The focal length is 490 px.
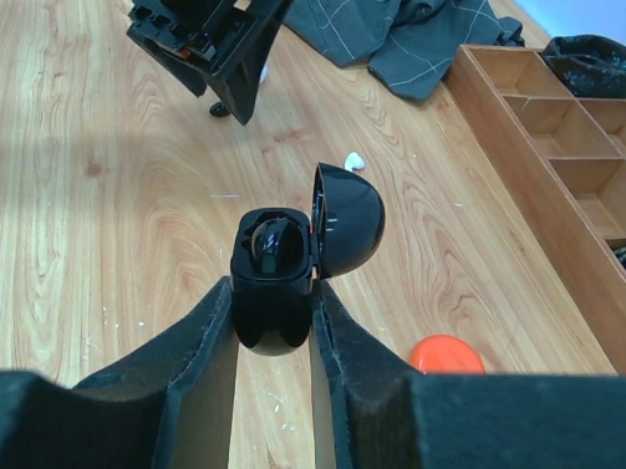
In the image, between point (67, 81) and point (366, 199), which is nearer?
point (366, 199)

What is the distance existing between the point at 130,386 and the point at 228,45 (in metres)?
0.290

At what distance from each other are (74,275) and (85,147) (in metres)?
0.125

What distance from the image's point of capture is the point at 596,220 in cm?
44.0

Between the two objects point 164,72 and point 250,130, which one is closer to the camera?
point 250,130

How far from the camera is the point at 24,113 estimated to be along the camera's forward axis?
396 mm

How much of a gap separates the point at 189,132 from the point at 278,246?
330mm

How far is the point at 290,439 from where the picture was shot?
0.909ft

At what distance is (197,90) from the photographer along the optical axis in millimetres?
407

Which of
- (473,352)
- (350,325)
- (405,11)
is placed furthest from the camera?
(405,11)

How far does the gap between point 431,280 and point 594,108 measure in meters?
0.279

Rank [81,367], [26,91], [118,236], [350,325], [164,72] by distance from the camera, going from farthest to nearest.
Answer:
[164,72]
[26,91]
[118,236]
[81,367]
[350,325]

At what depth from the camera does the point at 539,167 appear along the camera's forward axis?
407mm

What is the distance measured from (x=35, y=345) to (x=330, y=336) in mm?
252

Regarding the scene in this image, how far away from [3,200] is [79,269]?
0.085 m

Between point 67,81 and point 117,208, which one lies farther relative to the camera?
point 67,81

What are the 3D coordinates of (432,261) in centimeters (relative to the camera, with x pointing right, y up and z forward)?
(9.2, -2.1, 37.8)

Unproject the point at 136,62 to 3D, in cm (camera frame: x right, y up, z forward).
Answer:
(-17.4, 16.9, 46.6)

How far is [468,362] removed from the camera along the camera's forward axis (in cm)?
30.6

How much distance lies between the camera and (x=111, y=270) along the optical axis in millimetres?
321

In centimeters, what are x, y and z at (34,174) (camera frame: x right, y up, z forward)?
(-21.3, 4.6, 35.9)

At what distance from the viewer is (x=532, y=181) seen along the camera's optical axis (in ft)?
1.366

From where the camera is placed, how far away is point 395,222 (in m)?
0.398
